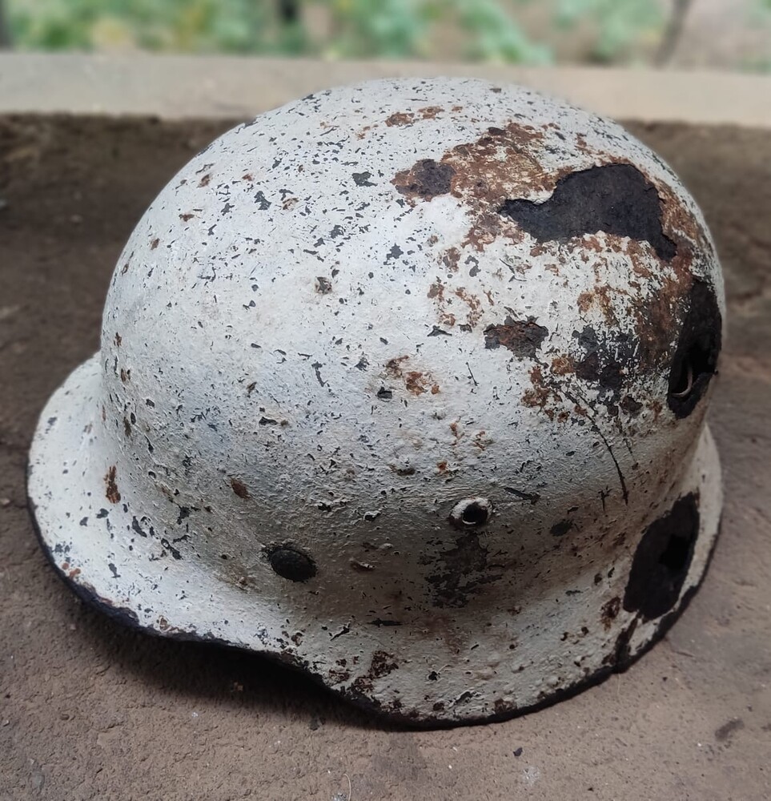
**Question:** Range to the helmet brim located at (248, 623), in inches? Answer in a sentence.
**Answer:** Relative to the camera, the helmet brim located at (248, 623) sits at a depth of 20.2 in.

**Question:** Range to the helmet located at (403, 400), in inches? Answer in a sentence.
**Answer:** Relative to the camera, the helmet located at (403, 400) sits at a depth of 18.0 in.

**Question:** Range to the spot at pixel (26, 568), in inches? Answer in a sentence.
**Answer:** Relative to the camera, the spot at pixel (26, 568) sits at a depth of 23.2 in.

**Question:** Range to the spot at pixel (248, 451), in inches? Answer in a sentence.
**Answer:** Relative to the camera, the spot at pixel (248, 451) sits at a depth of 18.6 in.

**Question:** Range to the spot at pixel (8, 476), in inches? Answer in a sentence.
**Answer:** Relative to the camera, the spot at pixel (8, 476) sits at a depth of 24.9 in.

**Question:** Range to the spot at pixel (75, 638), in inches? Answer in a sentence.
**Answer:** Relative to the camera, the spot at pixel (75, 638) sits at a depth of 22.2 in.

